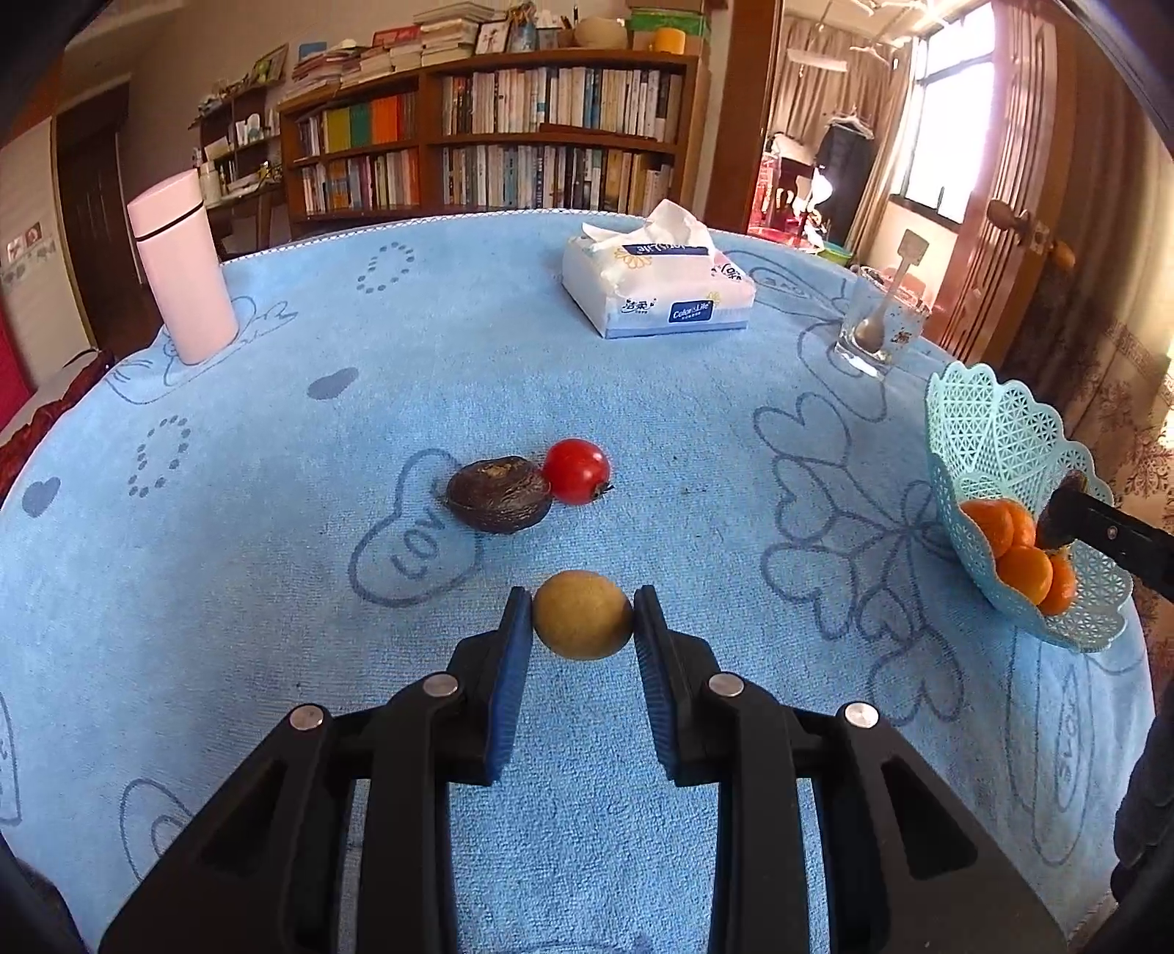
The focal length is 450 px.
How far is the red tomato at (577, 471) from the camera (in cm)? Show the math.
True size: about 2.8 cm
Edge pixels: (564, 440), (590, 501)
Apparent size = sqrt((590 - 564)^2 + (501 - 440)^2) = 66 px
Distance = focal length * true size / apparent size = 450 * 2.8 / 66 = 19.1 cm
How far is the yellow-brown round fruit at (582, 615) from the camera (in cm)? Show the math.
True size: about 2.4 cm
Edge pixels: (582, 570), (582, 660)
Apparent size = 660 - 570 = 90 px
Distance = focal length * true size / apparent size = 450 * 2.4 / 90 = 12.0 cm
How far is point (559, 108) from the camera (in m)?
0.929
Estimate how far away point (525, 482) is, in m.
0.177
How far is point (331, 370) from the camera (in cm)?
24.8
